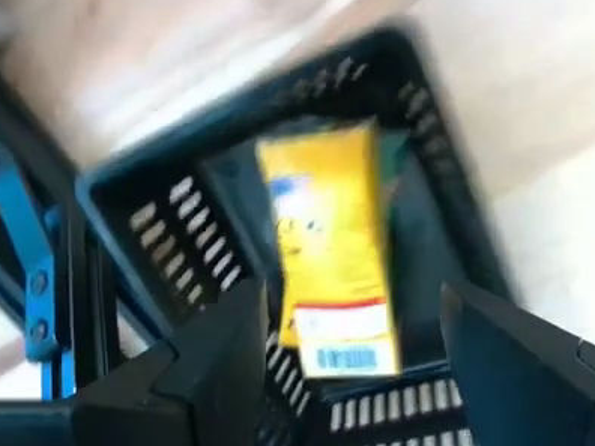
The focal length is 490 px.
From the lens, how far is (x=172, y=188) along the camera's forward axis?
7.26 inches

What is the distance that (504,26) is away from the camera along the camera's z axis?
15.7 centimetres

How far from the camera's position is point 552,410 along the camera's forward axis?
63 millimetres

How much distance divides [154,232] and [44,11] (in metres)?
0.099

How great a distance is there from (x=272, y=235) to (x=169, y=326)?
0.058 metres

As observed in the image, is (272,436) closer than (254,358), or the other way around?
(254,358)

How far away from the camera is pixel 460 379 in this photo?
0.090 m

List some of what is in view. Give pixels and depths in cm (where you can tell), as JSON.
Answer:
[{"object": "black mesh basket", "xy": [424, 108]}, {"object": "yellow-and-white packet", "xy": [329, 244], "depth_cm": 16.7}]

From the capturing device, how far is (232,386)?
0.076 m

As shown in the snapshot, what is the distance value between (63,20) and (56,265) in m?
0.095

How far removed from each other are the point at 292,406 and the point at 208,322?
0.150m

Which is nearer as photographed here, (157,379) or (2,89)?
(157,379)

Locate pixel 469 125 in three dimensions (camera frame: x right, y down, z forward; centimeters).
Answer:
(6.2, -3.5, 17.3)

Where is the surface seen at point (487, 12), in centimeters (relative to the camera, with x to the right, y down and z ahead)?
(6.2, -6.9, 15.7)

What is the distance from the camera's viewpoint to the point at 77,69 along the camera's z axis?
0.196 m

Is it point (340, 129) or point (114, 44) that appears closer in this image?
point (340, 129)

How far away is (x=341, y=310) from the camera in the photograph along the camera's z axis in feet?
0.579

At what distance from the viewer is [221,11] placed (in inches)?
6.87
